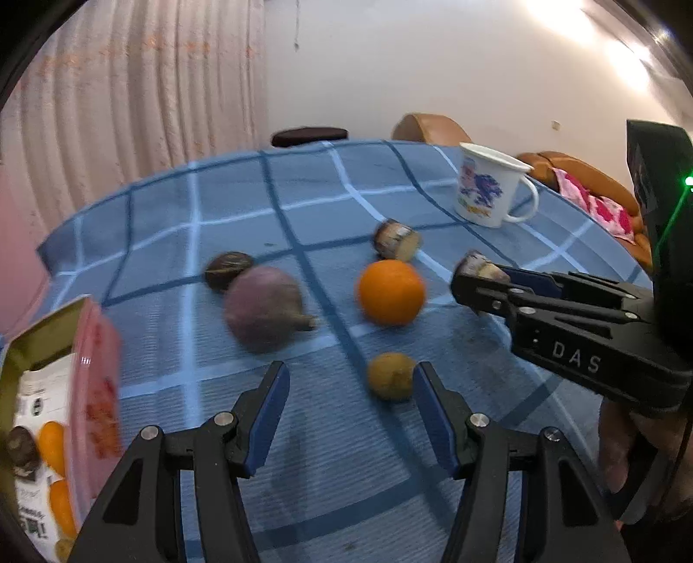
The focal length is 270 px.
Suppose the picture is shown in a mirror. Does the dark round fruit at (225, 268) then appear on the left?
No.
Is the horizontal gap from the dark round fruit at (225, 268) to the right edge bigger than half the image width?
Yes.
